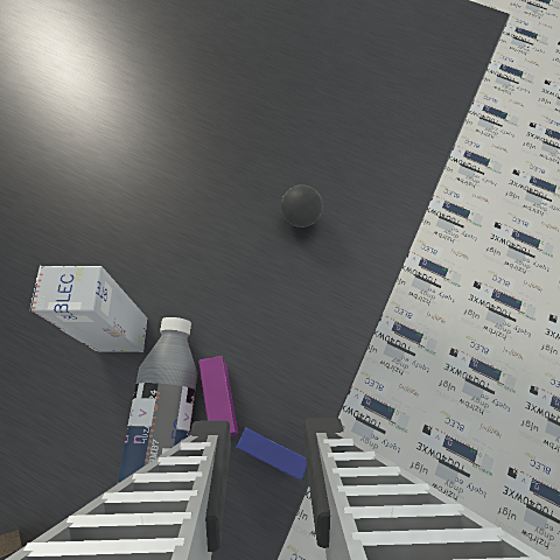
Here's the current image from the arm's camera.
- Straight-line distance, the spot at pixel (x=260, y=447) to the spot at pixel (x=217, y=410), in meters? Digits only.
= 0.065
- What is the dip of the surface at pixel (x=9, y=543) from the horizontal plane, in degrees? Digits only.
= 89
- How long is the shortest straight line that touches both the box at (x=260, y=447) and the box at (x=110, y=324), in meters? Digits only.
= 0.142
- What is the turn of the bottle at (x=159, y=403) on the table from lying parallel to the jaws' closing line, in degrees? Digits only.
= 85
